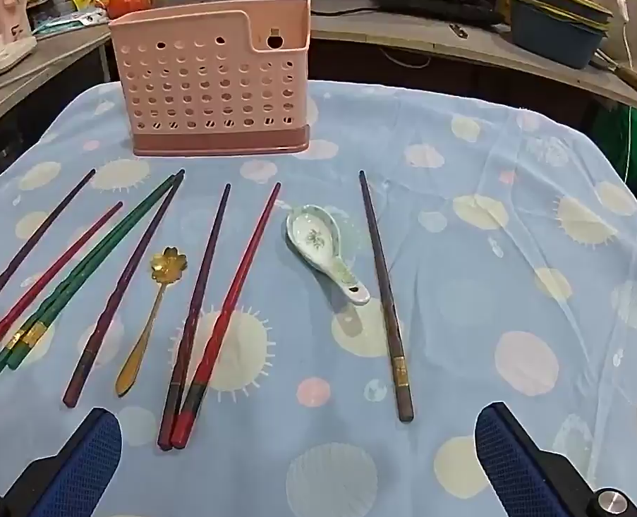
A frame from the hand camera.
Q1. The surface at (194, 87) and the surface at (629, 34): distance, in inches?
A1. Close to 45.9 in.

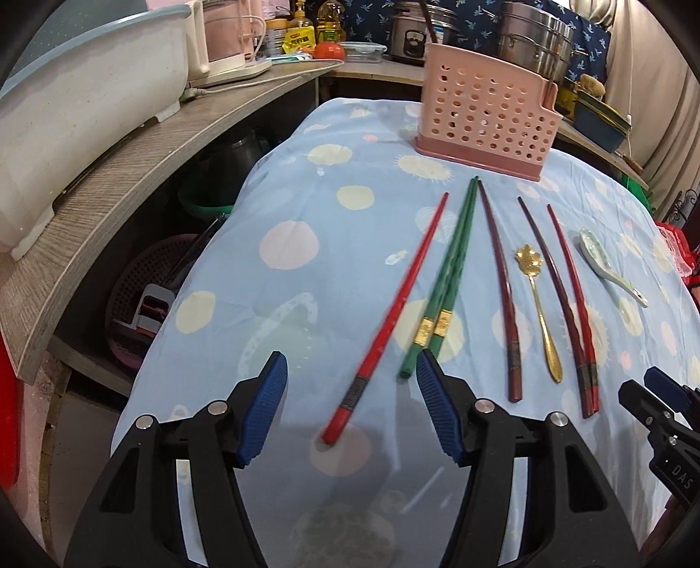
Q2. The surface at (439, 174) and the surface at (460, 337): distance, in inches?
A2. Close to 7.5 in.

